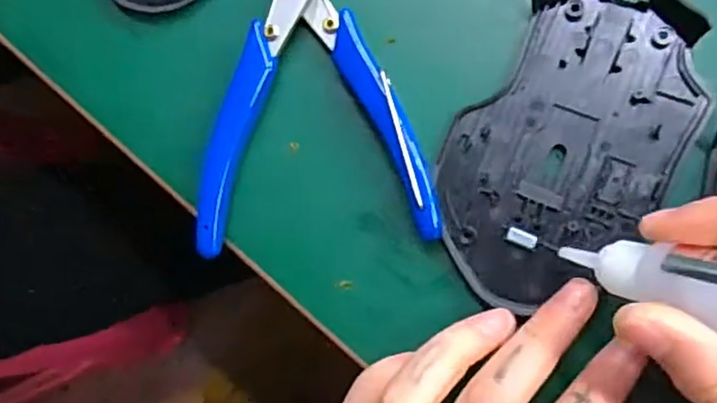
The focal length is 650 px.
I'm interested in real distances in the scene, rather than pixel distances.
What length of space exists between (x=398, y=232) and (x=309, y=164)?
43 millimetres

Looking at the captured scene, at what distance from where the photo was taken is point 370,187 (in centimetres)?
24.1

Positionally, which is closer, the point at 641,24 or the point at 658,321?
the point at 658,321

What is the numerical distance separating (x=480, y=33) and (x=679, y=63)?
2.67 inches

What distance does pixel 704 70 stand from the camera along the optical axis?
21.8 cm

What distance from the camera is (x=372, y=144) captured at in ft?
0.793

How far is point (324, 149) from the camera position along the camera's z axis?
0.247m

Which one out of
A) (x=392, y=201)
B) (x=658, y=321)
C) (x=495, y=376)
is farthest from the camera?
(x=392, y=201)

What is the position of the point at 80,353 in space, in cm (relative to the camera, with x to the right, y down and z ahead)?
(-37.9, 20.8, 88.7)

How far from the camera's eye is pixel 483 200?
23.3cm

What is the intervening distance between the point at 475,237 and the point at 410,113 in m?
0.051

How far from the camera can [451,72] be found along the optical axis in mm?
237

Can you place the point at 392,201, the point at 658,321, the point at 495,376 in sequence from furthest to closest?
the point at 392,201 → the point at 495,376 → the point at 658,321

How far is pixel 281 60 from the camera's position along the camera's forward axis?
24.8 centimetres

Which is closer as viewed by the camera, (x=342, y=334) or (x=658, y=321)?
(x=658, y=321)

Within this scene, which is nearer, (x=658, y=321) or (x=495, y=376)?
(x=658, y=321)

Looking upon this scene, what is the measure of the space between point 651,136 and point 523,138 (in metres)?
0.042

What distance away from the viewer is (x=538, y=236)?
0.226m

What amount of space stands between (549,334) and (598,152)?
0.212 feet

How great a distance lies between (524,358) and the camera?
209 mm

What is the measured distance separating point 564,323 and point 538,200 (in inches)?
1.72

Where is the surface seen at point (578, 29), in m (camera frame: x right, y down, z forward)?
(0.077, -0.060, 0.227)

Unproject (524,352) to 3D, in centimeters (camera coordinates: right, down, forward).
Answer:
(5.4, 4.9, 20.9)
